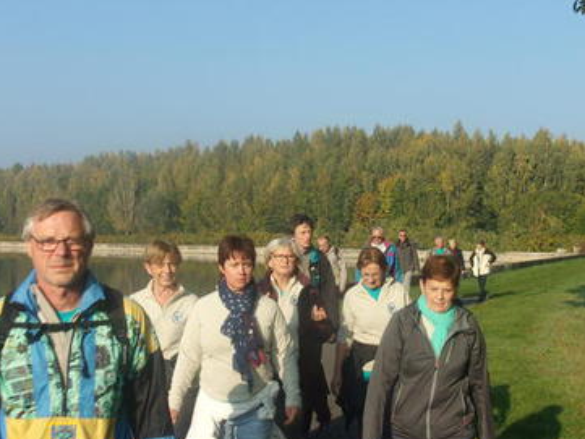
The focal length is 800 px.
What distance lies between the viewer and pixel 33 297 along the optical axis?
290 cm

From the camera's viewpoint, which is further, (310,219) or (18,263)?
(18,263)

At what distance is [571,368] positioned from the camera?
11.8 metres

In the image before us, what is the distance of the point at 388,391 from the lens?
503 centimetres

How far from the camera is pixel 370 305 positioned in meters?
6.47

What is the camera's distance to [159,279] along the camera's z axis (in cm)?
626

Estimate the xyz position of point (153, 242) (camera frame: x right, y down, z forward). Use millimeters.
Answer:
(-1101, 185, 6367)

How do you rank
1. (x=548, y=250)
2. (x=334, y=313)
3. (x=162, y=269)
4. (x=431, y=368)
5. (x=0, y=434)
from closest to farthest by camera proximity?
(x=0, y=434)
(x=431, y=368)
(x=162, y=269)
(x=334, y=313)
(x=548, y=250)

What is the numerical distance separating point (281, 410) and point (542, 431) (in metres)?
3.85

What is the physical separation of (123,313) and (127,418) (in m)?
0.41

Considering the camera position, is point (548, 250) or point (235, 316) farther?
point (548, 250)

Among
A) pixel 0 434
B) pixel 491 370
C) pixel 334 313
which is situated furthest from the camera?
pixel 491 370

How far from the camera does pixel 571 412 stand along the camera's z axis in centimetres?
877

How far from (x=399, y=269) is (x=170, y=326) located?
43.6 ft

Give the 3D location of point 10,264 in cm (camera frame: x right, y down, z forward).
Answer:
(-2499, 410, 7186)

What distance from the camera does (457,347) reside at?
4.74 meters

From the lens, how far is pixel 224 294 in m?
5.15

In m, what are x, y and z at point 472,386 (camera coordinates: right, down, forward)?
(1.10, 1.03, 4.80)

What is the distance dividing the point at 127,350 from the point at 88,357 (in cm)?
15

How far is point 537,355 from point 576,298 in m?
11.9

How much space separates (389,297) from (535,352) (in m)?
7.70

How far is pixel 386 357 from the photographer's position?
4.96m

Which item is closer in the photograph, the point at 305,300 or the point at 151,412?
the point at 151,412
